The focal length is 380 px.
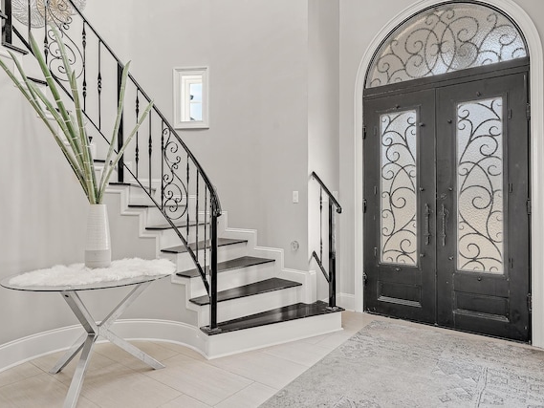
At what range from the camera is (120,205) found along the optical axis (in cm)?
324

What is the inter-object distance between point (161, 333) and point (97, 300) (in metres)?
0.60

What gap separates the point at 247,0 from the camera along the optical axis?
4177mm

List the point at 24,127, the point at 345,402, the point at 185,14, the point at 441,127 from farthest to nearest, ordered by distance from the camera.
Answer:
1. the point at 185,14
2. the point at 441,127
3. the point at 24,127
4. the point at 345,402

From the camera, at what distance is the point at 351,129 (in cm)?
424

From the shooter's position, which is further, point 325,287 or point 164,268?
point 325,287

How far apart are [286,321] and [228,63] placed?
113 inches

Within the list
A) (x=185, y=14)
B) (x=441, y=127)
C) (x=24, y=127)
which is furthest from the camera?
(x=185, y=14)

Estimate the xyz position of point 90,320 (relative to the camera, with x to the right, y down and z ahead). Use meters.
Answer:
(-1.15, 0.74, 2.43)

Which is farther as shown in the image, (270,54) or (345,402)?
(270,54)

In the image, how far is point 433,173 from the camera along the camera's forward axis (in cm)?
369

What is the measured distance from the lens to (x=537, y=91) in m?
3.12

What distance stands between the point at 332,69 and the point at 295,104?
2.24ft

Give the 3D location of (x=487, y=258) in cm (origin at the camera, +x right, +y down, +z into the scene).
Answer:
(195, 49, 340)

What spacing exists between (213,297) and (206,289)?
18 centimetres

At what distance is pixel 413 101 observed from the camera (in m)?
3.81

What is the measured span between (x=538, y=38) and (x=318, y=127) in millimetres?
2012

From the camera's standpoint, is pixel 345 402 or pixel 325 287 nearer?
pixel 345 402

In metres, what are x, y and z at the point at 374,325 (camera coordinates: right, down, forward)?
(1.00, 1.18, 3.67)

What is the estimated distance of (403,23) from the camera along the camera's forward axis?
12.7ft

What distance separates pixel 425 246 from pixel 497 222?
0.68m

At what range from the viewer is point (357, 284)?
4172mm

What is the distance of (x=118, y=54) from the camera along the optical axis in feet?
14.4
